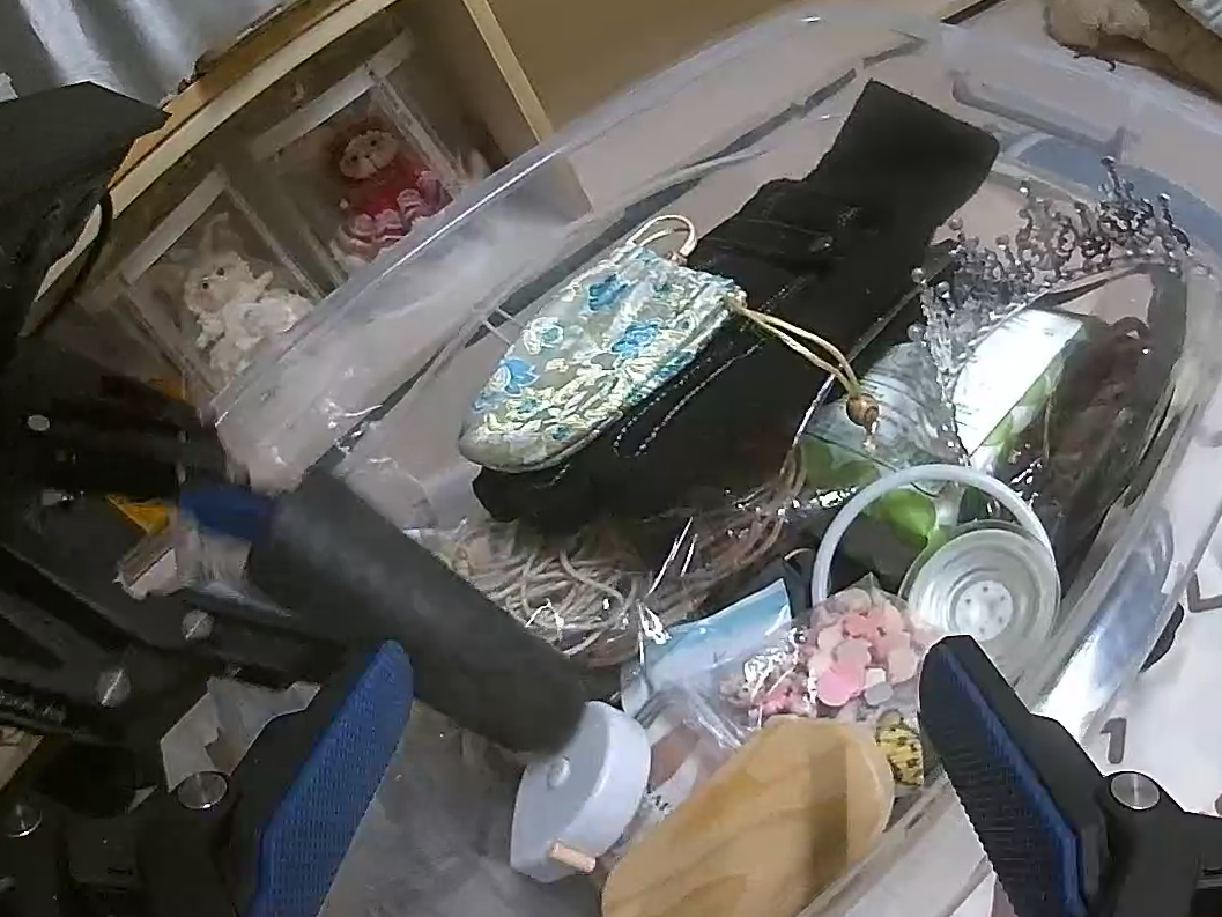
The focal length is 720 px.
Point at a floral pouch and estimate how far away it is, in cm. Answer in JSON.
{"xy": [594, 372], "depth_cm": 25.5}
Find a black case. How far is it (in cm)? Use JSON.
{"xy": [826, 257], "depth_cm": 27.1}
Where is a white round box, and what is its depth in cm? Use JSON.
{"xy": [583, 789], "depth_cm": 18.8}
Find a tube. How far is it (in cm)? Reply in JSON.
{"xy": [421, 592], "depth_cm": 18.1}
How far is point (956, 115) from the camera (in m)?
0.296
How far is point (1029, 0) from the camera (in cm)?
69.7
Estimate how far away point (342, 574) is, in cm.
16.4
